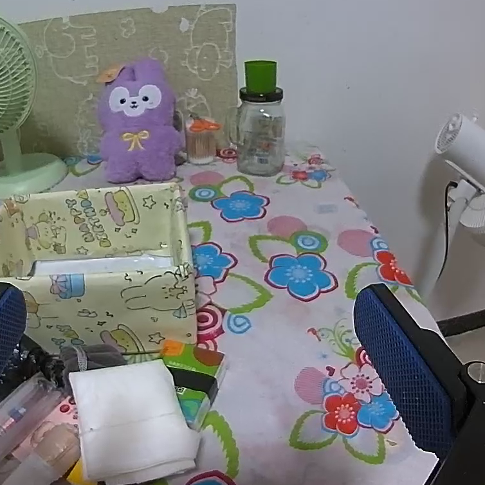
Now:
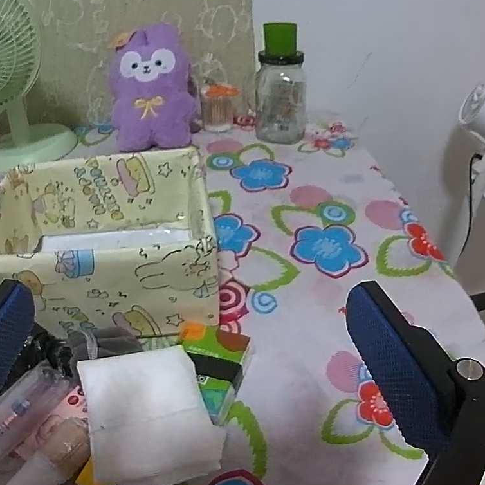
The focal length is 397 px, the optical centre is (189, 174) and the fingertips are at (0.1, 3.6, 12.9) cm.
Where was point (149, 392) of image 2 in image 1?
[132, 399]
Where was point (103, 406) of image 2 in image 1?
[91, 411]
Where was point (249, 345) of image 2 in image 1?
[223, 360]
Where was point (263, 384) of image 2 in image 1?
[236, 396]
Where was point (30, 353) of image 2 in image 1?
[25, 366]
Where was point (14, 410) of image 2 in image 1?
[11, 416]
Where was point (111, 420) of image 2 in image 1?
[99, 423]
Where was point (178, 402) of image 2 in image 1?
[158, 408]
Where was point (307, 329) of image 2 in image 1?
[278, 347]
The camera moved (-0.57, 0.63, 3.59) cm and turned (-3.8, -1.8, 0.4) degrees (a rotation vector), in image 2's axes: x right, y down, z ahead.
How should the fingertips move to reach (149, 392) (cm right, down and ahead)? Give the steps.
Match in image 1: (132, 399)
Lens distortion: too large to triangulate
Depth ≈ 20.8 cm
Right of the camera ≈ -2.3 cm
Down from the camera ≈ 12.9 cm
From the fingertips = (right, down, depth) - fingertips = (-2.3, 12.9, 20.8) - (0.1, 3.6, 12.9) = (-2.4, 9.3, 7.9) cm
Is that point where the fingertips would close? no
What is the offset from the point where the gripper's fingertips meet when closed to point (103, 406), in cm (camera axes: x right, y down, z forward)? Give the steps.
Match in image 1: (91, 411)
Lens distortion: too large to triangulate
Depth ≈ 20.1 cm
Right of the camera ≈ -5.1 cm
Down from the camera ≈ 13.7 cm
From the fingertips = (right, down, depth) - fingertips = (-5.1, 13.7, 20.1) - (0.1, 3.6, 12.9) = (-5.2, 10.1, 7.2) cm
Is that point where the fingertips would close? no
